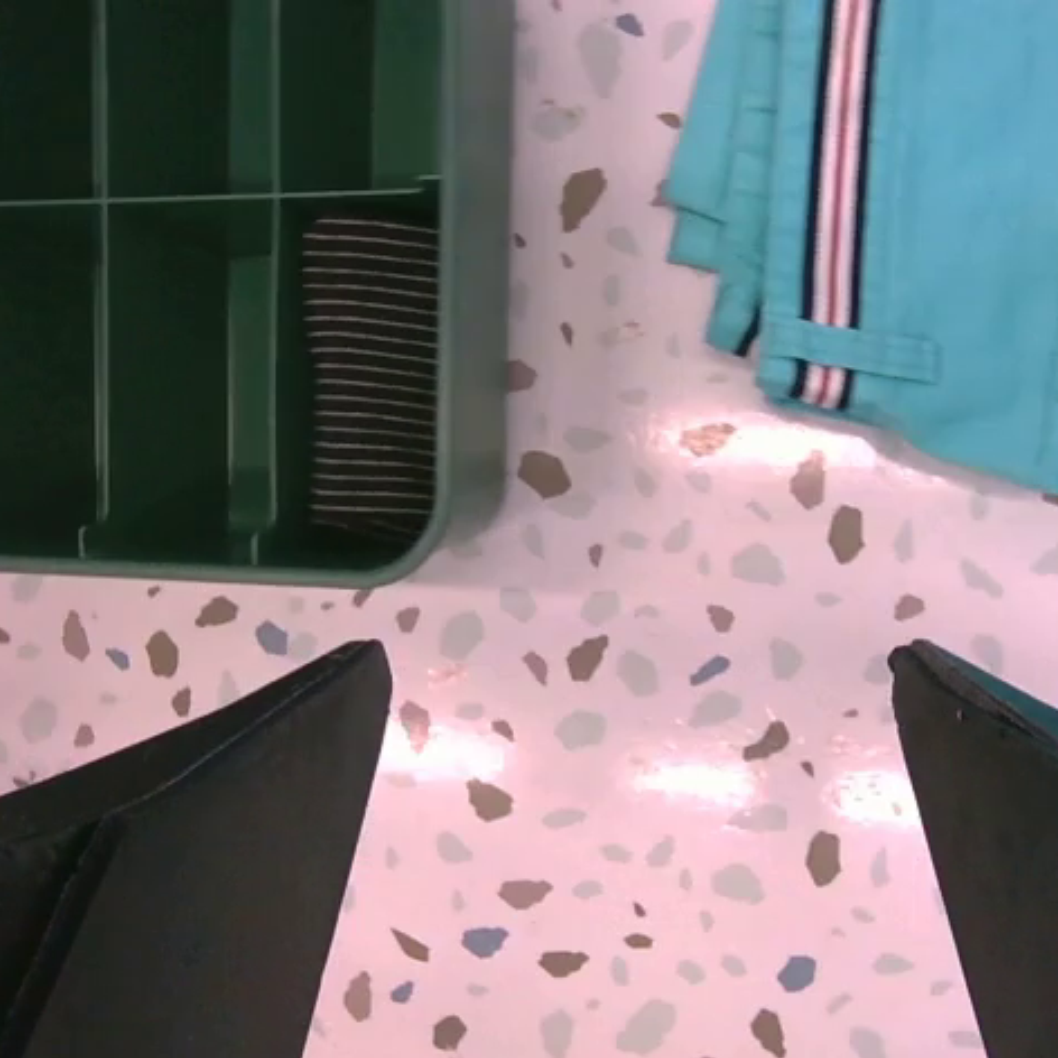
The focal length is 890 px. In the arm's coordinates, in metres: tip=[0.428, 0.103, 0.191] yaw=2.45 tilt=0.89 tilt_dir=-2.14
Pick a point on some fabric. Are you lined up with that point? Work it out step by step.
Fabric: at (980, 290)
Spot straight below the gripper: (711, 601)
Error right in the picture ≈ 0.086 m
Error up in the picture ≈ 0.100 m
Picture right, in the arm's axes = (cos(yaw), sin(yaw)) = (cos(2.45), sin(2.45)) = (-0.770, 0.638)
Picture up, in the arm's axes = (-sin(yaw), cos(yaw)) = (-0.638, -0.770)
Move = error right · picture right + error up · picture up = 0.086 · (-0.770, 0.638) + 0.100 · (-0.638, -0.770) = (-0.130, -0.022) m
Target = tip + move = (0.428, 0.103) + (-0.130, -0.022) = (0.298, 0.081) m
Length of the move = √((-0.130)² + (-0.022)²) = 0.132 m
Lined up (within 0.02 m)? 0.132 ≥ 0.02, so no
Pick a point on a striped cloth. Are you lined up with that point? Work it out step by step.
Striped cloth: at (368, 290)
Spot straight below the gripper: (711, 601)
Error right in the picture ≈ -0.102 m
Error up in the picture ≈ 0.098 m
Picture right, in the arm's axes = (cos(yaw), sin(yaw)) = (cos(2.45), sin(2.45)) = (-0.770, 0.638)
Picture up, in the arm's axes = (-sin(yaw), cos(yaw)) = (-0.638, -0.770)
Move = error right · picture right + error up · picture up = -0.102 · (-0.770, 0.638) + 0.098 · (-0.638, -0.770) = (0.016, -0.141) m
Target = tip + move = (0.428, 0.103) + (0.016, -0.141) = (0.444, -0.038) m
Length of the move = √(0.016² + (-0.141)²) = 0.142 m
Lined up (within 0.02 m)? 0.142 ≥ 0.02, so no
